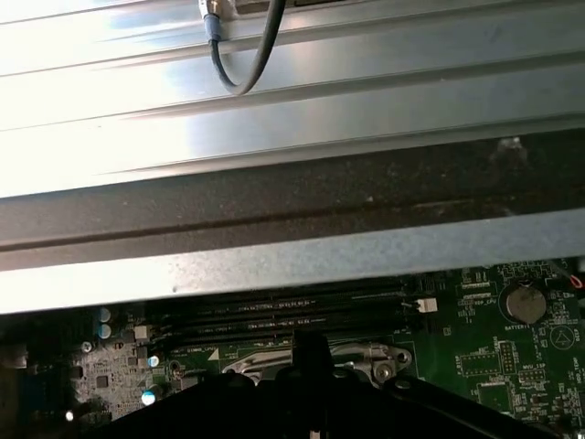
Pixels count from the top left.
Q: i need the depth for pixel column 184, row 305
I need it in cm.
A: 20.3
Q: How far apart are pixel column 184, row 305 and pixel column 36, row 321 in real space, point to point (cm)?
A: 8.8
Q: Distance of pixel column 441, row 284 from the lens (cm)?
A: 20.0
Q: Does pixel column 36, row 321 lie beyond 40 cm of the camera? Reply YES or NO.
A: NO.
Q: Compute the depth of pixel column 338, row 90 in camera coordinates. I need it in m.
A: 0.236
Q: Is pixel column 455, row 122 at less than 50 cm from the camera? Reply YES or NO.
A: YES.
